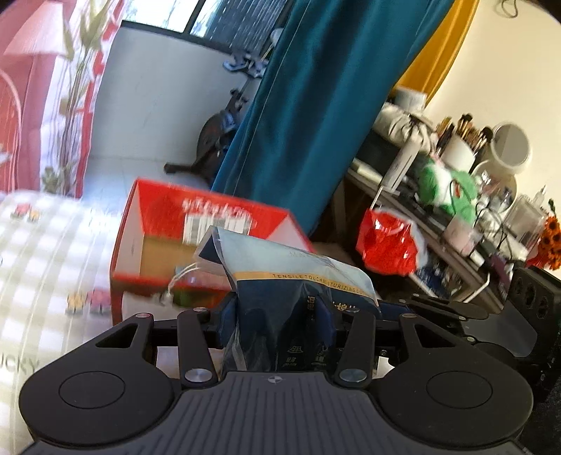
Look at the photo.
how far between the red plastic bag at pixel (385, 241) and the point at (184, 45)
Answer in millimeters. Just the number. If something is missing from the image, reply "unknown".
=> 1888
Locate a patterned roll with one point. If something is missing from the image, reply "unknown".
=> unknown
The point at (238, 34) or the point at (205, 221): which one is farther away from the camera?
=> point at (238, 34)
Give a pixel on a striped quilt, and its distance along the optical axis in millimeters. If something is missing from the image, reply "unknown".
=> unknown
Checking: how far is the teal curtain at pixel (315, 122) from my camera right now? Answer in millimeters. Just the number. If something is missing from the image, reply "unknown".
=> 525
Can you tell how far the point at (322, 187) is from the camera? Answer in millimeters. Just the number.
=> 623
